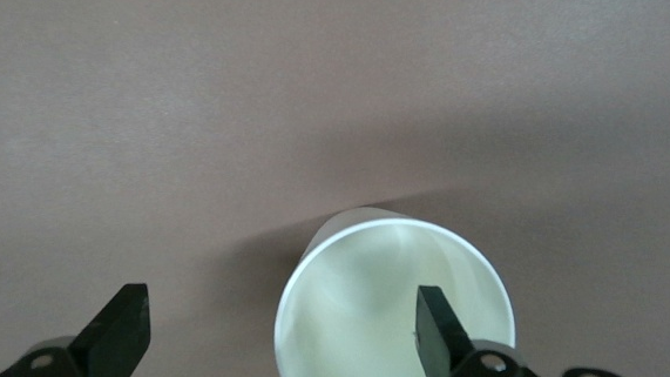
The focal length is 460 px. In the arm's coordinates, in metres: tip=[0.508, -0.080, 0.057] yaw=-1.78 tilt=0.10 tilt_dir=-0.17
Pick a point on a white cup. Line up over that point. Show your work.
White cup: at (347, 362)
Spot straight below the gripper: (282, 311)
Gap right in the image ≈ 0.025 m
Gap up in the image ≈ -0.032 m
Image right, in the arm's axes = (cos(yaw), sin(yaw)) = (cos(-1.78), sin(-1.78)) = (-0.208, -0.978)
Image up, in the arm's axes = (-sin(yaw), cos(yaw)) = (0.978, -0.208)
Move = gap right × image right + gap up × image up = 0.025 × (-0.208, -0.978) + (-0.032) × (0.978, -0.208) = (-0.036, -0.018) m
Goal = tip + move = (0.508, -0.080) + (-0.036, -0.018) = (0.472, -0.098) m
Distance to move = √((-0.036)² + (-0.018)²) = 0.040 m
Lined up before the move (within 0.02 m)? 0.040 ≥ 0.02, so no
